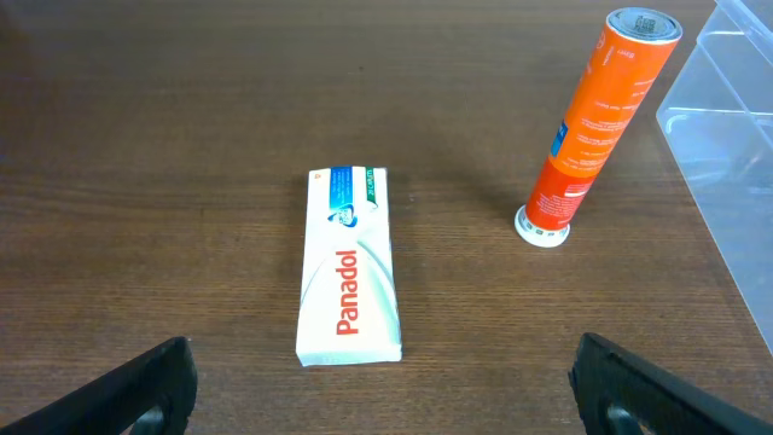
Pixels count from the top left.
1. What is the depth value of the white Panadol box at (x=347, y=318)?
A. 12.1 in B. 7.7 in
B
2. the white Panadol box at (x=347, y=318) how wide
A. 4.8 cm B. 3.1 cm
A
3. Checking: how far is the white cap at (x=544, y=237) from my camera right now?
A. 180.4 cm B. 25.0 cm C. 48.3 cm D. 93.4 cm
B
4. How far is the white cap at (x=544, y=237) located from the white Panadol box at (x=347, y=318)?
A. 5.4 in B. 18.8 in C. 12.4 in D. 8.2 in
A
